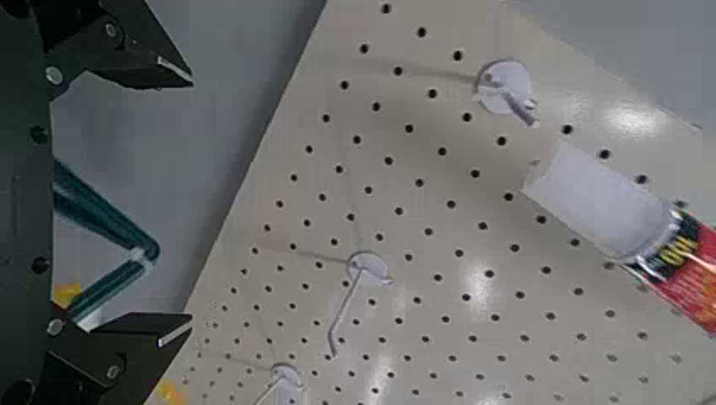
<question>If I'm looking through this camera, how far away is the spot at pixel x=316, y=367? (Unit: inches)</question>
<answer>14.8 inches</answer>
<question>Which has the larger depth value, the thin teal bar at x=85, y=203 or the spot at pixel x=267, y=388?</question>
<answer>the spot at pixel x=267, y=388</answer>
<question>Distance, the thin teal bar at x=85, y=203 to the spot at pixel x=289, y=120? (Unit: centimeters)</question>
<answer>15.7 centimeters</answer>
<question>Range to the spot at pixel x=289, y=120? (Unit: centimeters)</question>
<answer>29.3 centimeters</answer>
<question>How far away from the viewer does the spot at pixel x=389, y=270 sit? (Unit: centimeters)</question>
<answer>31.3 centimeters</answer>
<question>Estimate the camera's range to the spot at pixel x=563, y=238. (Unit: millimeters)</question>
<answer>264 millimeters</answer>
